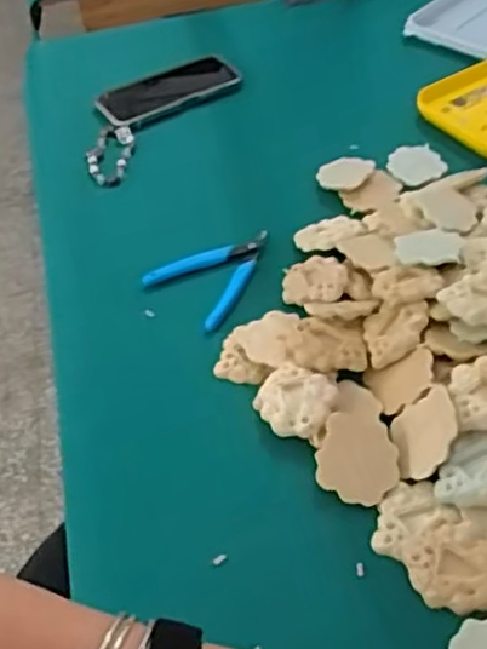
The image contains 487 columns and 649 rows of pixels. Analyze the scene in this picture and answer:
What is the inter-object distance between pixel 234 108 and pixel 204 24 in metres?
0.208

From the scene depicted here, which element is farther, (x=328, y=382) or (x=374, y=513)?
(x=328, y=382)

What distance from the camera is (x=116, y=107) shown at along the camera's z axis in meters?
0.949

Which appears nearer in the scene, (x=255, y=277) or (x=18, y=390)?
(x=255, y=277)

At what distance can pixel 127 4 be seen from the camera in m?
1.252

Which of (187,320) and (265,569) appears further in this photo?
(187,320)

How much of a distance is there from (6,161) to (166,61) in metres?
1.305

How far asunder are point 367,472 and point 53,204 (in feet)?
1.509

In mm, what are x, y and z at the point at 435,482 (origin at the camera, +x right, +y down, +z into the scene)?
(133, 109, 538)

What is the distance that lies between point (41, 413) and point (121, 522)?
1073 millimetres

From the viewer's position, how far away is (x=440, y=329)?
0.602 m

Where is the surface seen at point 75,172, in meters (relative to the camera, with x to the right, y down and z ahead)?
(-0.179, -0.162, 0.856)

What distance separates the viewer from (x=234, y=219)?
76.6cm

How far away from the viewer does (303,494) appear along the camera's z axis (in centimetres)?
55.4

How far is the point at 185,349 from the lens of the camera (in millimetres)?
664

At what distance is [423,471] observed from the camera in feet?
1.781

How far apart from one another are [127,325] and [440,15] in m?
0.620

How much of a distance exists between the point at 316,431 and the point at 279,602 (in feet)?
0.410

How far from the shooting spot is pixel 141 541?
545 millimetres

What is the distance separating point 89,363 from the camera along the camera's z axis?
25.94 inches

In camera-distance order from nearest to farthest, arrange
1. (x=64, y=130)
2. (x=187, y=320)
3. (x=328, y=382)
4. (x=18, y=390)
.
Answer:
(x=328, y=382)
(x=187, y=320)
(x=64, y=130)
(x=18, y=390)

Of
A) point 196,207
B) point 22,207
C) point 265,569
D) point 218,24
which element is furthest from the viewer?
point 22,207

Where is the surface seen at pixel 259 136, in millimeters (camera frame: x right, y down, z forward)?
(18, -204, 858)
